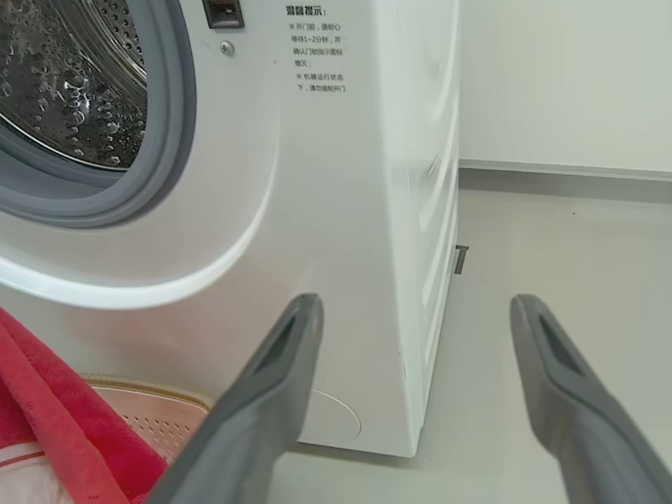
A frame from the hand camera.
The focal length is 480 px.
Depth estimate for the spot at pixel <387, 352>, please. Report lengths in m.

Somewhere near 0.404 m.

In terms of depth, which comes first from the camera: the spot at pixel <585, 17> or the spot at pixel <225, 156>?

That's the spot at pixel <225, 156>.

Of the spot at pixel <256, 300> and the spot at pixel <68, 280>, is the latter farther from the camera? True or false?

true

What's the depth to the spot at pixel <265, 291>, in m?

It's roughly 0.392 m from the lens.

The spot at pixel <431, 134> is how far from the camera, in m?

0.419 m.

